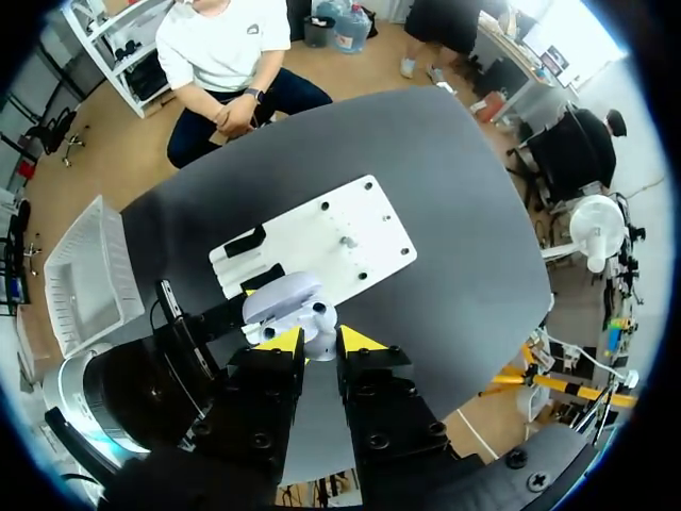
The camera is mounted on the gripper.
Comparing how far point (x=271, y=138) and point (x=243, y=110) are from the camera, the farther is point (x=243, y=110).
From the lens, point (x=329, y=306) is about 11.9 centimeters away.
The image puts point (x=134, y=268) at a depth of 30.9 centimeters.
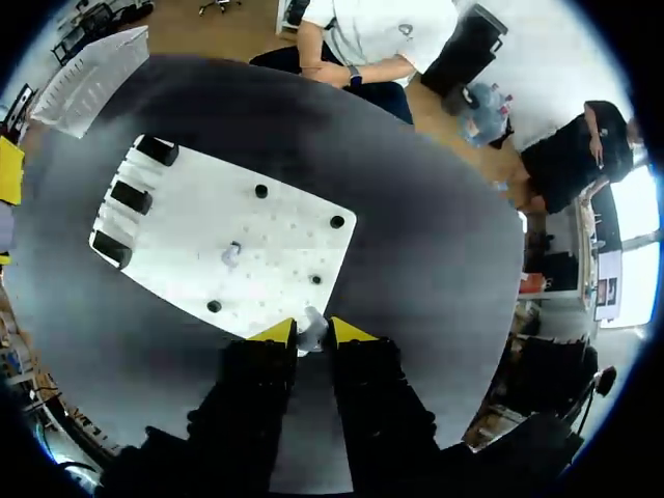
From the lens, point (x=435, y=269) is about 24.8 centimeters away.
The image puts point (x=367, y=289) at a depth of 22.6 centimeters.
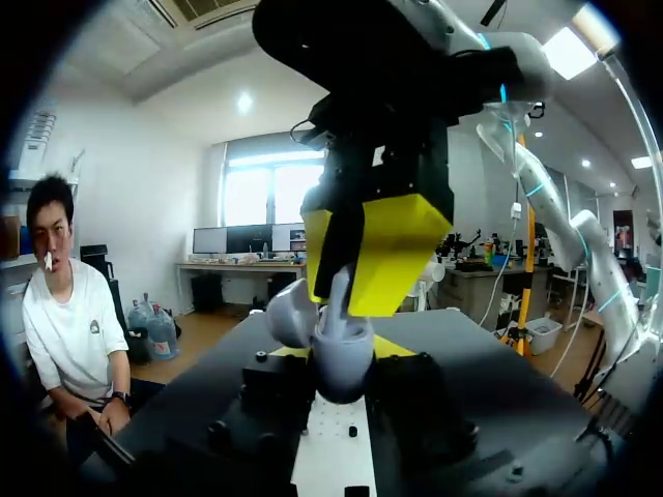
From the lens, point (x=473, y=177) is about 263.9 centimeters away.
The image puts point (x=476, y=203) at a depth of 266.7 centimeters.
